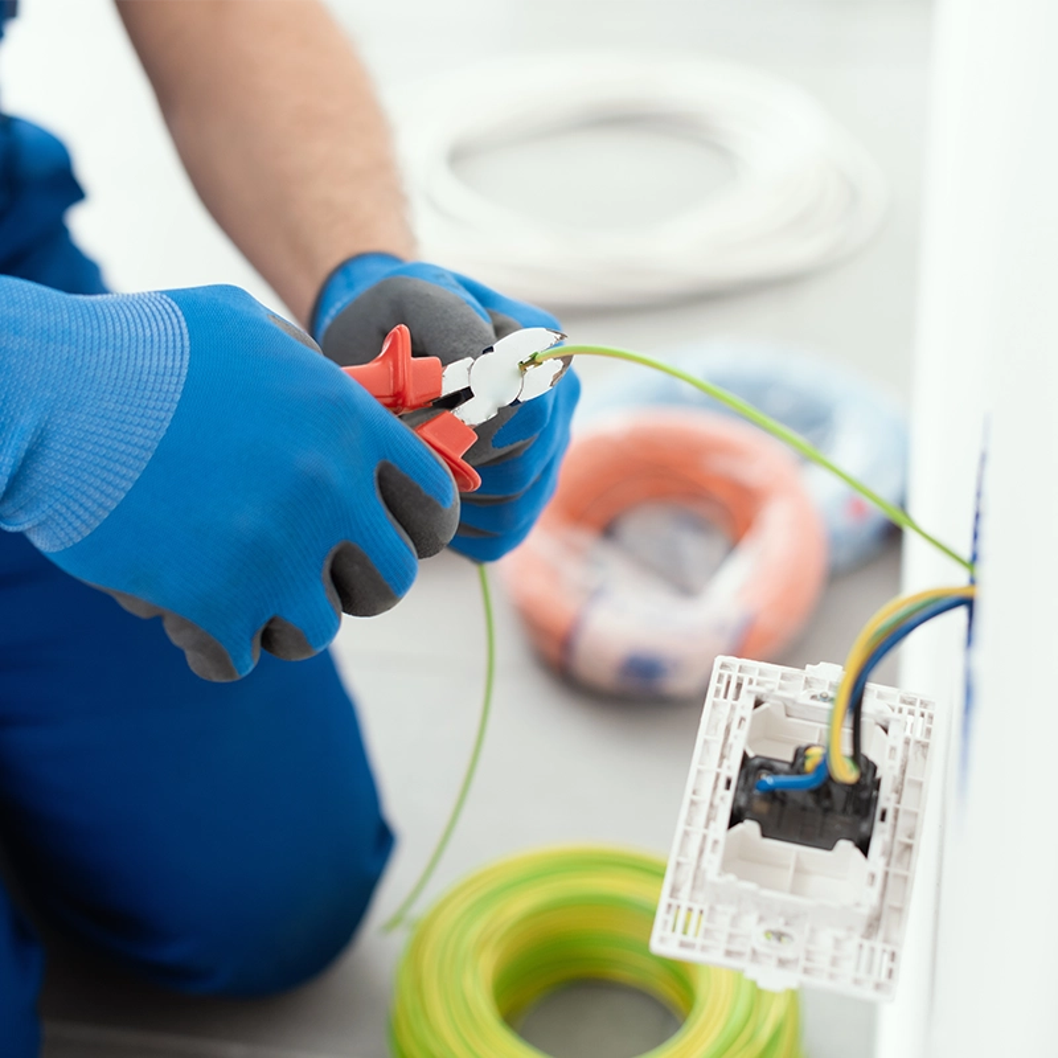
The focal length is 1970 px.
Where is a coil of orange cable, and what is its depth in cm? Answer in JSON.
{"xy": [650, 610], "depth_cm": 114.6}
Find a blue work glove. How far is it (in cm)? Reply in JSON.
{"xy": [450, 339], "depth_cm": 76.4}
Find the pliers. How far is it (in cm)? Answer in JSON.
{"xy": [459, 388], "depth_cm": 72.1}
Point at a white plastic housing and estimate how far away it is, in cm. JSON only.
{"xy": [791, 880], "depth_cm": 63.2}
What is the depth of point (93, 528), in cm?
69.3
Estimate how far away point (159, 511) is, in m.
0.691
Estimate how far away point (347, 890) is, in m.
0.973
